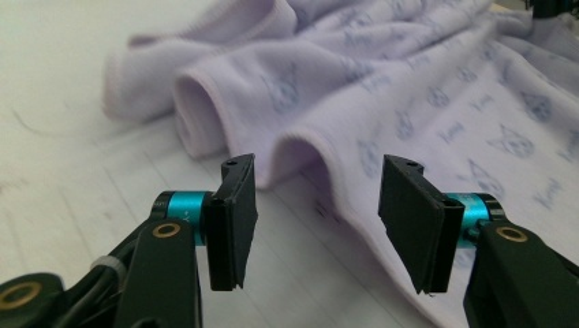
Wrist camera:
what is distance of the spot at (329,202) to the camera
around 15.0 centimetres
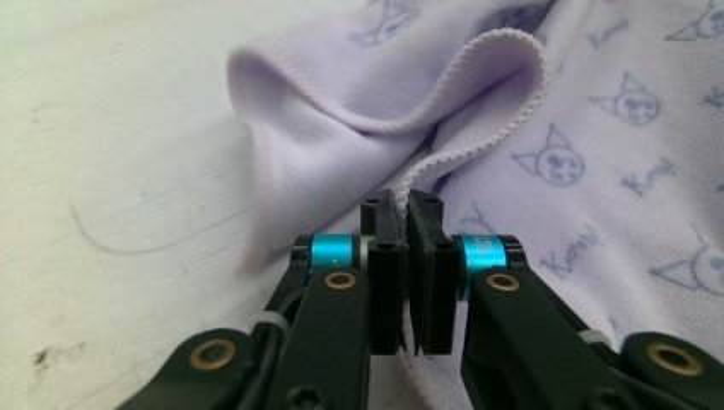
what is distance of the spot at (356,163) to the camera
around 12.4 centimetres
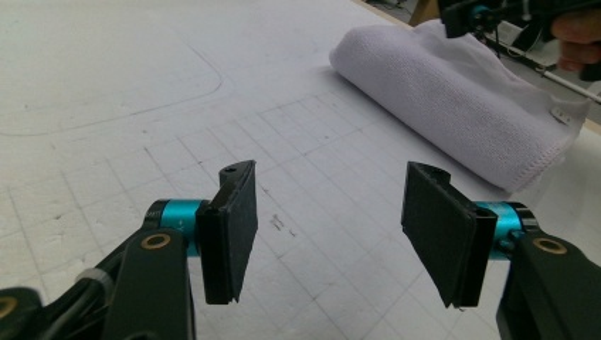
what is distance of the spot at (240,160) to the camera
around 18.1 centimetres
